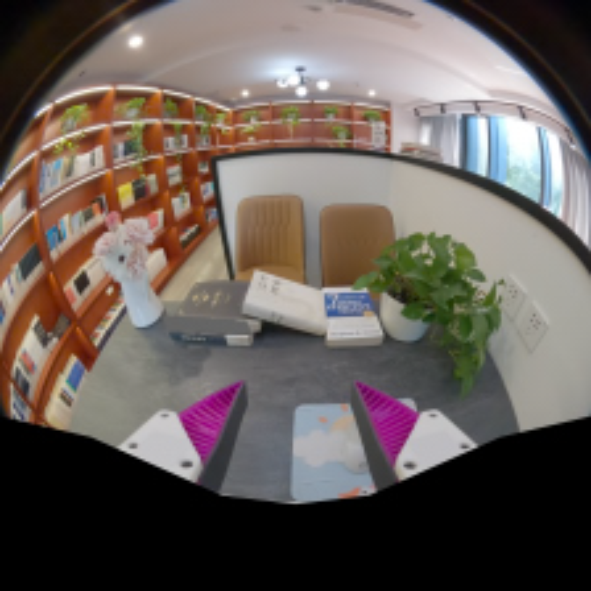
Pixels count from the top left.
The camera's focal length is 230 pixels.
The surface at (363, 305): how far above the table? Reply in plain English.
Its height is 1.2 inches.
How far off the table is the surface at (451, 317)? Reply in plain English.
It's 5.6 inches up.
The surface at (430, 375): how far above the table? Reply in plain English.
It's 0.0 inches up.
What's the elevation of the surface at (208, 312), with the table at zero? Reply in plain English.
It's 2.6 inches up.
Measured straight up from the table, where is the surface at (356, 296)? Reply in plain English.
It's 1.2 inches up.
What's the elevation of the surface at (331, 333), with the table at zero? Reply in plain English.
Its height is 1.2 inches.
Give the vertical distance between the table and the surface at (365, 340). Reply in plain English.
Its height is 0.7 inches.
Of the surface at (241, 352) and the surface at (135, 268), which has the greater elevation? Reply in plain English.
It's the surface at (135, 268).
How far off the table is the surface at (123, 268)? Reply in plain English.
It's 8.8 inches up.
